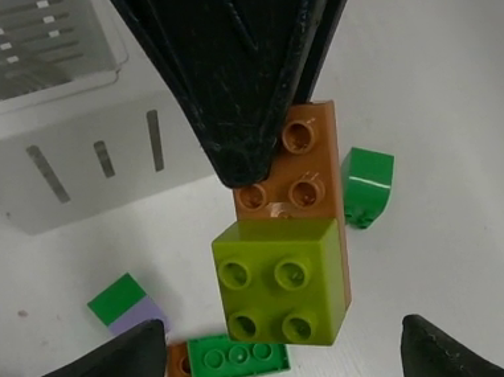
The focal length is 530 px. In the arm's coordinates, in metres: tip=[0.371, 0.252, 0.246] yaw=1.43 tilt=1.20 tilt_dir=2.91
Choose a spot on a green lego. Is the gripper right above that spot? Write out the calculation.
Green lego: at (368, 169)
Where the gripper would land: (283, 330)
Error right in the picture ≈ 0.090 m
Error up in the picture ≈ 0.146 m
Picture right, in the arm's axes = (cos(yaw), sin(yaw)) = (cos(1.43), sin(1.43)) = (0.140, 0.990)
Picture up, in the arm's axes = (-sin(yaw), cos(yaw)) = (-0.990, 0.140)
Move = error right · picture right + error up · picture up = 0.090 · (0.140, 0.990) + 0.146 · (-0.990, 0.140) = (-0.132, 0.110) m
Target = tip + move = (0.371, 0.252) + (-0.132, 0.110) = (0.239, 0.362) m
Distance to move = √((-0.132)² + 0.110²) = 0.172 m
Lined up (within 0.02 m)? 0.172 ≥ 0.02, so no
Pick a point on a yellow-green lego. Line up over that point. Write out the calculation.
Yellow-green lego: at (279, 266)
Where the gripper would land: (283, 330)
Error right in the picture ≈ -0.005 m
Error up in the picture ≈ 0.013 m
Picture right, in the arm's axes = (cos(yaw), sin(yaw)) = (cos(1.43), sin(1.43)) = (0.140, 0.990)
Picture up, in the arm's axes = (-sin(yaw), cos(yaw)) = (-0.990, 0.140)
Move = error right · picture right + error up · picture up = -0.005 · (0.140, 0.990) + 0.013 · (-0.990, 0.140) = (-0.014, -0.003) m
Target = tip + move = (0.371, 0.252) + (-0.014, -0.003) = (0.357, 0.249) m
Distance to move = √((-0.014)² + (-0.003)²) = 0.014 m
Lined up before moving (within 0.02 m)? 0.014 < 0.02, so yes
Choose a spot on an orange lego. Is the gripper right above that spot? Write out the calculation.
Orange lego: at (303, 187)
Where the gripper would land: (283, 330)
Error right in the picture ≈ 0.003 m
Error up in the picture ≈ 0.039 m
Picture right, in the arm's axes = (cos(yaw), sin(yaw)) = (cos(1.43), sin(1.43)) = (0.140, 0.990)
Picture up, in the arm's axes = (-sin(yaw), cos(yaw)) = (-0.990, 0.140)
Move = error right · picture right + error up · picture up = 0.003 · (0.140, 0.990) + 0.039 · (-0.990, 0.140) = (-0.038, 0.008) m
Target = tip + move = (0.371, 0.252) + (-0.038, 0.008) = (0.333, 0.260) m
Distance to move = √((-0.038)² + 0.008²) = 0.039 m
Lined up (within 0.02 m)? 0.039 ≥ 0.02, so no
